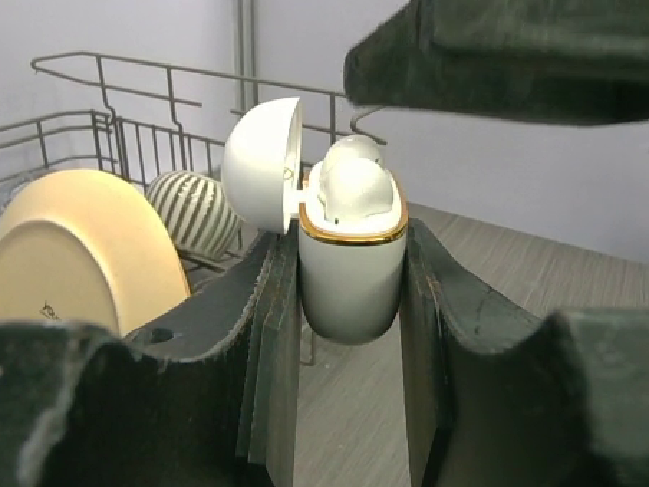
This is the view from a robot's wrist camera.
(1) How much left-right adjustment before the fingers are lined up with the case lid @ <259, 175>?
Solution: left: 0.017 m
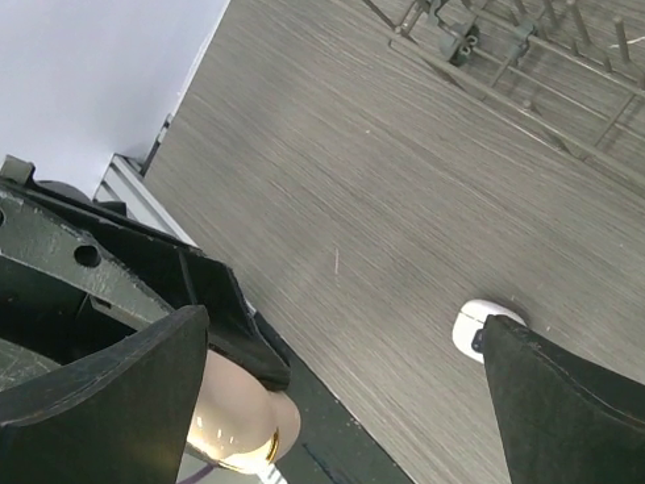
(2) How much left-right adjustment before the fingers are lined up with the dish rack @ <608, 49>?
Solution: right: 0.187 m
